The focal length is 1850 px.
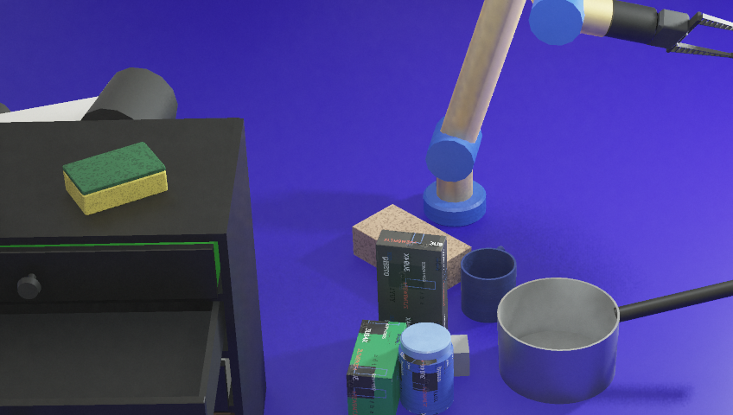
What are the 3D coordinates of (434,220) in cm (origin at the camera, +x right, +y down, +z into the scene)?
(10.8, 2.0, 293.8)

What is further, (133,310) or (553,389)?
(553,389)

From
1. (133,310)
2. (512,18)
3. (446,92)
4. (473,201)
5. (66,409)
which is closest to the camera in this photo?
(66,409)

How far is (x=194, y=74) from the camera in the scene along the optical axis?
3.375 m

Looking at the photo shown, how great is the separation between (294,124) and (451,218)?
1.396 feet

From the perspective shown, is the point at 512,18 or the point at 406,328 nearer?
the point at 406,328

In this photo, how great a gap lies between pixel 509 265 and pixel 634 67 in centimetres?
73.9

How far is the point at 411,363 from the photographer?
8.207 feet

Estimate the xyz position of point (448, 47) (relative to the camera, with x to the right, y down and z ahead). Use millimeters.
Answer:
(151, -295, 3425)

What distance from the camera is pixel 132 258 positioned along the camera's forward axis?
7.093ft

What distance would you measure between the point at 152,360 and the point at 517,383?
1.906ft

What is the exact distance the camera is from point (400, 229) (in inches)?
111.73

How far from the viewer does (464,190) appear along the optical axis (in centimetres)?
292.1

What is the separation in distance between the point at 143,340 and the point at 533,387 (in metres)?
0.587

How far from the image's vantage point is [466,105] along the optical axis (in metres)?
2.825

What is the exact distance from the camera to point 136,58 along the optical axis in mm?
3435

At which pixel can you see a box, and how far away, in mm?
(411, 277), 2604 mm

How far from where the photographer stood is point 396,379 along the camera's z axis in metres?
2.537

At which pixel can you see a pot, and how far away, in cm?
[569, 327], 268.6 cm
